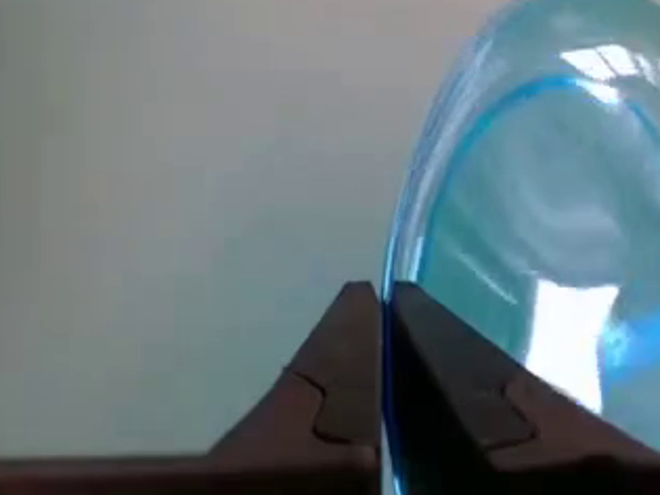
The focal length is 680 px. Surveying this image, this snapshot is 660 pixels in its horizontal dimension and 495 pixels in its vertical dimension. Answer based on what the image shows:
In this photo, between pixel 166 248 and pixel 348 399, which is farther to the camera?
pixel 166 248

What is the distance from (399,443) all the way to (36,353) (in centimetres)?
8.9

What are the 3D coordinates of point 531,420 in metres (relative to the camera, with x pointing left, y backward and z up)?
(-0.019, -0.066, -0.016)

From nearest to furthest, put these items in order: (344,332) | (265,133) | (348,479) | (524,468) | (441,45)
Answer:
(348,479), (524,468), (344,332), (265,133), (441,45)

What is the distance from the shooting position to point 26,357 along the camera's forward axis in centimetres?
14.4

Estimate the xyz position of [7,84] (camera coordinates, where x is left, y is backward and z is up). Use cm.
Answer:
(7.4, -15.3, 3.7)

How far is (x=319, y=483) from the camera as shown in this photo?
3.6cm

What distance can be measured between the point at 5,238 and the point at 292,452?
0.365 ft

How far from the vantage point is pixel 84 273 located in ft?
0.50

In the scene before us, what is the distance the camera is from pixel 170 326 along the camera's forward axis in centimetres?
16.1

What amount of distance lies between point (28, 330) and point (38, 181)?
33 millimetres

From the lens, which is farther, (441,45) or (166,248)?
(441,45)

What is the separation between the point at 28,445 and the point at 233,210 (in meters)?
0.07

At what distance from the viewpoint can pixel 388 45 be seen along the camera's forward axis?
0.21m

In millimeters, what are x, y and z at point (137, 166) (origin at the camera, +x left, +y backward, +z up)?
(47, -165, 20)

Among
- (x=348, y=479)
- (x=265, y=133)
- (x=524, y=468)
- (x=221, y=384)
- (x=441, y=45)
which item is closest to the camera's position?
(x=348, y=479)

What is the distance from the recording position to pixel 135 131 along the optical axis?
166 millimetres

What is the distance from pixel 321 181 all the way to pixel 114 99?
6.0 cm

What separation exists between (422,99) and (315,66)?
0.04 meters

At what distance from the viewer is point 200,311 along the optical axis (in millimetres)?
165

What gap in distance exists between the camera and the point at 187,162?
0.563 feet

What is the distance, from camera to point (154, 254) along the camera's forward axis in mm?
162

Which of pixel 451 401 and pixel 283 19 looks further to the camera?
pixel 283 19
